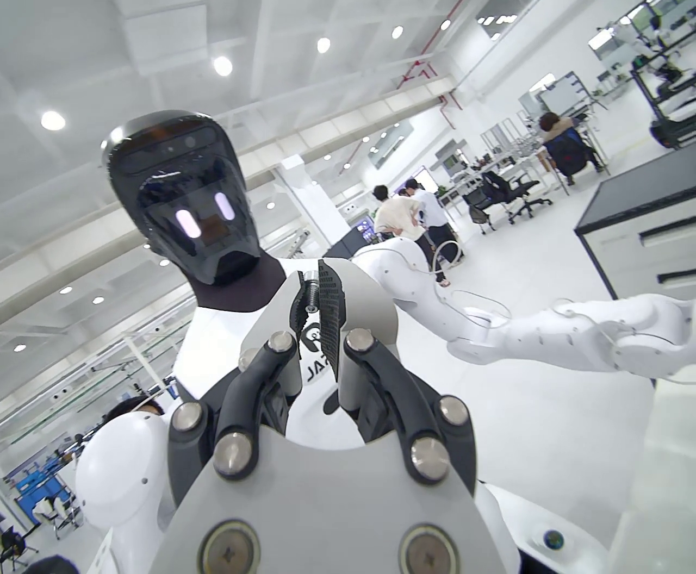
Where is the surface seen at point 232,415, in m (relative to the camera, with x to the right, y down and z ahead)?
(-0.025, 0.035, 0.065)

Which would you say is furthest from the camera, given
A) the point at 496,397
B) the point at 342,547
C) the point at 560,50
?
the point at 560,50

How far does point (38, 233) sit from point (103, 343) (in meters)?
2.669

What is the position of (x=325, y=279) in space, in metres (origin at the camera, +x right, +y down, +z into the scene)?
(-0.004, 0.001, 0.121)

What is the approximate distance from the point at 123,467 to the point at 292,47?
5.116 meters

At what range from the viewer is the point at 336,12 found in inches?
139.10

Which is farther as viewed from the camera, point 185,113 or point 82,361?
point 82,361

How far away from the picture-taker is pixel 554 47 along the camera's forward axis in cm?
305.5

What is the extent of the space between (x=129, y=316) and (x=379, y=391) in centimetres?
710.3

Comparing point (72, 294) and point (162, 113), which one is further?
point (72, 294)

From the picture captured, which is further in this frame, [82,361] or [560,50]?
[82,361]

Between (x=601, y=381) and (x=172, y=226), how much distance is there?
1611 millimetres

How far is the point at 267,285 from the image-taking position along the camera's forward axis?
1.229 ft

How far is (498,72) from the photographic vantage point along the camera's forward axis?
388.4cm

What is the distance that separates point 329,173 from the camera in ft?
20.266

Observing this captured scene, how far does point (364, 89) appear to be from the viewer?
202.78 inches

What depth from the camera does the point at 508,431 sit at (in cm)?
114.5

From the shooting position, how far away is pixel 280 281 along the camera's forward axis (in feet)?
1.232

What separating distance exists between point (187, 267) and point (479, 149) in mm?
5819

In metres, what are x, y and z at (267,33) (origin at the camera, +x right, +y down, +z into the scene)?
(-0.870, -3.343, 3.385)

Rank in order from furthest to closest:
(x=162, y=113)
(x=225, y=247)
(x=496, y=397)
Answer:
1. (x=496, y=397)
2. (x=225, y=247)
3. (x=162, y=113)

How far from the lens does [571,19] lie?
2.758 meters

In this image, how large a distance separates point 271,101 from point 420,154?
10.188 ft
